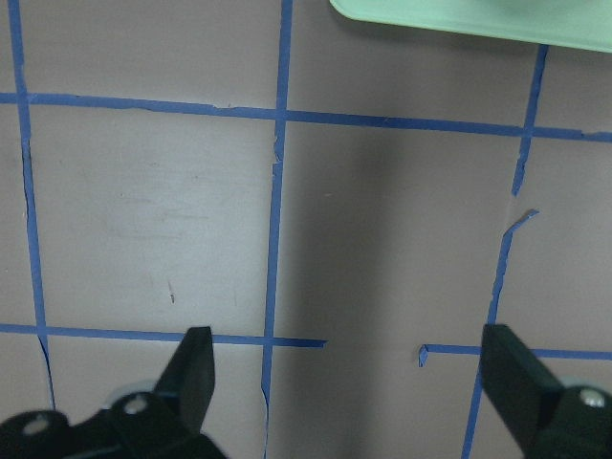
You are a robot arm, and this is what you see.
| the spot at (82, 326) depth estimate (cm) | 46.3 |
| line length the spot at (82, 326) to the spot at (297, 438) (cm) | 26.4 |
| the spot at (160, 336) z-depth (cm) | 46.9 |
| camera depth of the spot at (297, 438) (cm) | 50.8 |
